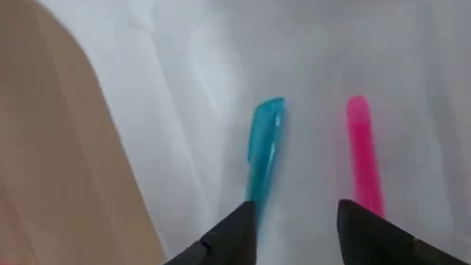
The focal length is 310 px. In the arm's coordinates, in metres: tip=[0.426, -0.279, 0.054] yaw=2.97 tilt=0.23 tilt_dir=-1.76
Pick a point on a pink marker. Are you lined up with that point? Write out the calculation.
Pink marker: at (367, 191)
Spot straight below the gripper: (291, 183)
Offset right in the image: about 0.039 m
Offset up in the image: about -0.003 m
Image right, in the arm's axes = (cos(yaw), sin(yaw)) = (cos(2.97), sin(2.97)) = (-0.985, 0.171)
Image up, in the arm's axes = (-sin(yaw), cos(yaw)) = (-0.171, -0.985)
Move = offset right * image right + offset up * image up = 0.039 * (-0.985, 0.171) + (-0.003) * (-0.171, -0.985) = (-0.038, 0.010) m
Target = tip + move = (0.426, -0.279) + (-0.038, 0.010) = (0.388, -0.269) m
Length of the move = sqrt((-0.038)^2 + 0.010^2) = 0.039 m
Lined up (within 0.02 m)? 0.039 >= 0.02, so no
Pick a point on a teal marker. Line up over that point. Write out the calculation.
Teal marker: at (269, 115)
Spot straight below the gripper: (291, 183)
Offset right in the image: about -0.012 m
Offset up in the image: about 0.034 m
Image right, in the arm's axes = (cos(yaw), sin(yaw)) = (cos(2.97), sin(2.97)) = (-0.985, 0.171)
Image up, in the arm's axes = (-sin(yaw), cos(yaw)) = (-0.171, -0.985)
Move = offset right * image right + offset up * image up = -0.012 * (-0.985, 0.171) + 0.034 * (-0.171, -0.985) = (0.006, -0.036) m
Target = tip + move = (0.426, -0.279) + (0.006, -0.036) = (0.432, -0.315) m
Length of the move = sqrt(0.006^2 + (-0.036)^2) = 0.036 m
Lined up already (within 0.02 m)? 0.036 >= 0.02, so no
